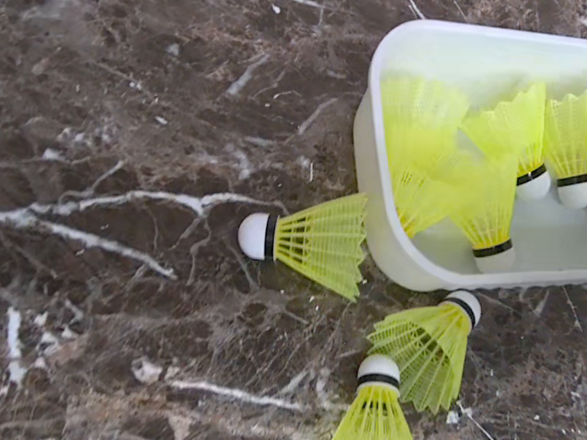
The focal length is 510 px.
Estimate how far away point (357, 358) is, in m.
0.34
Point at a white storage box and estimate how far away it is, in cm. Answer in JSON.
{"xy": [566, 248], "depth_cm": 40.0}
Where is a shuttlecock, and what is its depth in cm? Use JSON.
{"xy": [317, 239], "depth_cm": 30.0}
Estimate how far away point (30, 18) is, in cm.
32.1
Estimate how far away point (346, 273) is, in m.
0.30
